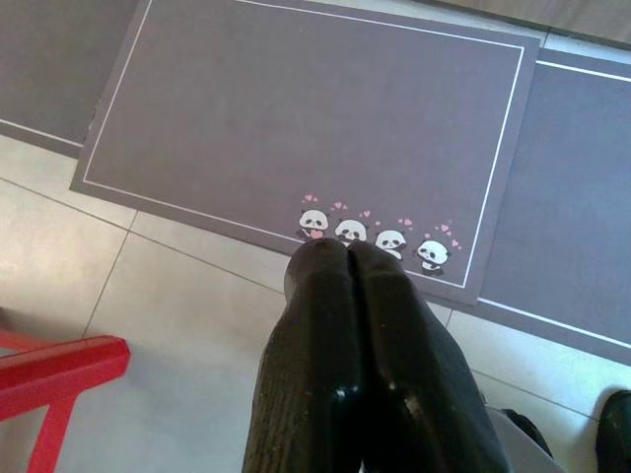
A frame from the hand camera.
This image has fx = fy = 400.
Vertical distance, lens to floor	65 centimeters.
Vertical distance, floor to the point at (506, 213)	0 centimeters.
